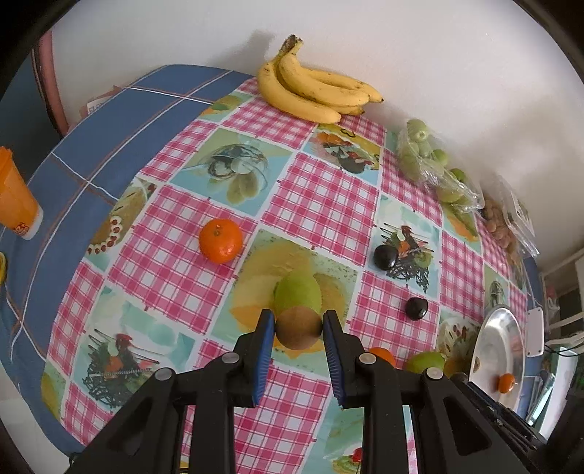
depth of pixel (304, 379): 0.182 m
point-to-point distance the brown kiwi seen at (297, 329)–the green mango seen at (297, 293): 0.063 m
depth at the brown kiwi seen at (297, 329): 0.115 m
spatial distance pixel (375, 255) to pixel (237, 295): 0.152 m
sensor-to-green mango seen at (297, 293) distance: 0.178 m
